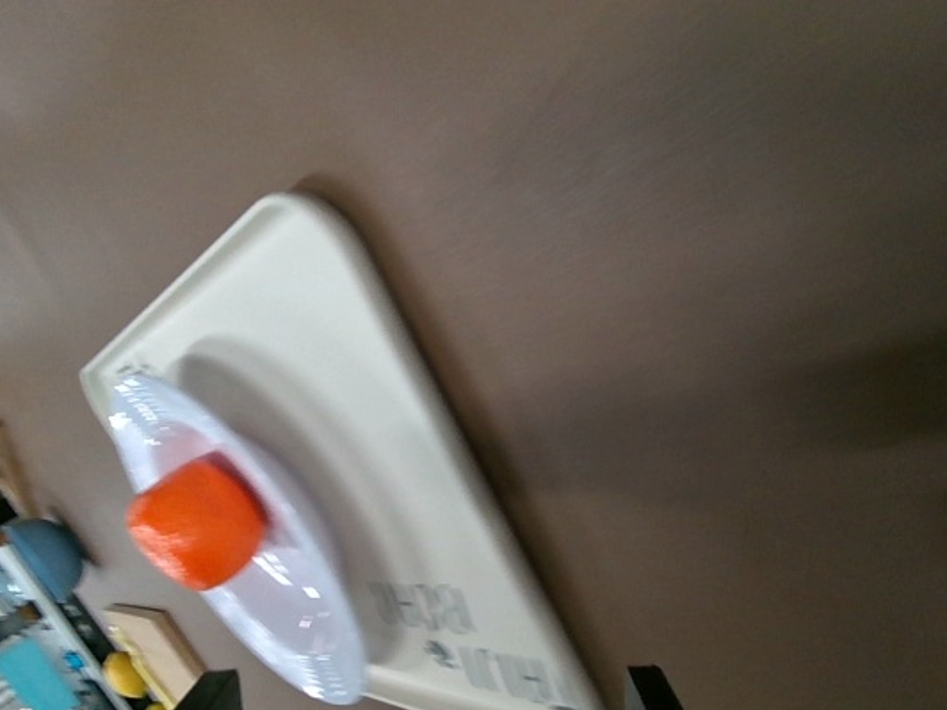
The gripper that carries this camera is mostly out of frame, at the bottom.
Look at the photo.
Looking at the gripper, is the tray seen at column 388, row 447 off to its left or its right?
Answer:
Left.
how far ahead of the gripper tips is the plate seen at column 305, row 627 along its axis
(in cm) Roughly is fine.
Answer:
The plate seen at column 305, row 627 is 25 cm ahead.
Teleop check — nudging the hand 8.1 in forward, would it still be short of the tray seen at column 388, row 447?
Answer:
No.
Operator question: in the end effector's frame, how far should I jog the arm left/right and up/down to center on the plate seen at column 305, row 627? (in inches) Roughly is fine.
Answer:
Move the gripper 4 in to the left and 4 in down.
